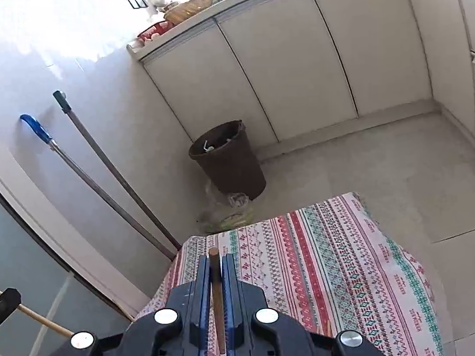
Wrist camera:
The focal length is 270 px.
In this image, is the brown bin narrower than 50 centimetres? True or false? true
The striped patterned cloth and the brown bin: which one is nearer to the camera? the striped patterned cloth
